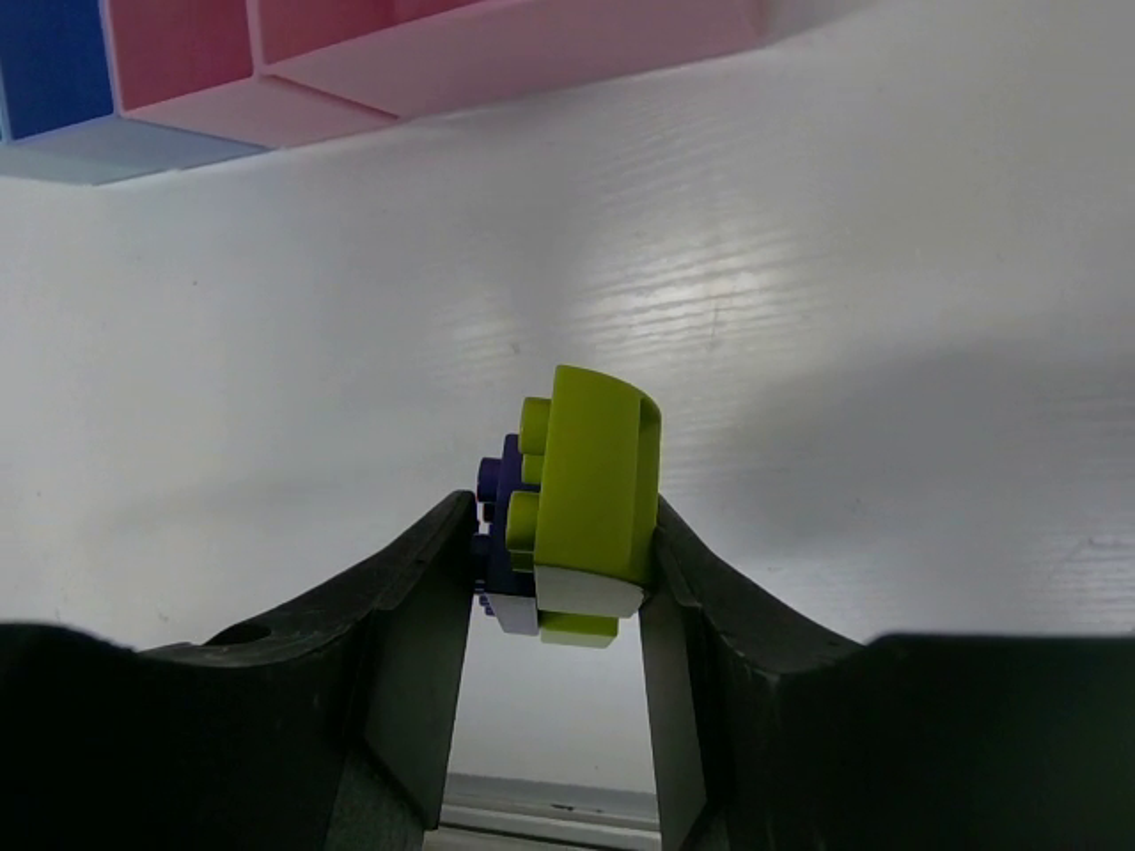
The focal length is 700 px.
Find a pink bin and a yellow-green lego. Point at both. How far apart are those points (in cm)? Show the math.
Pink bin: pixel (403, 57), depth ≈ 21.7 cm
Yellow-green lego: pixel (589, 438), depth ≈ 10.6 cm
Offset across the image ≈ 13.0 cm
Depth offset = 21.7 - 10.6 = 11.1 cm
Distance = √(offset across the image² + depth offset²) = √(13.0² + 11.1²) = 17.1 cm
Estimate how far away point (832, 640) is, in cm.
7.3
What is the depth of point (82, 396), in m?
0.417
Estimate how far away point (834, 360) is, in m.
0.233
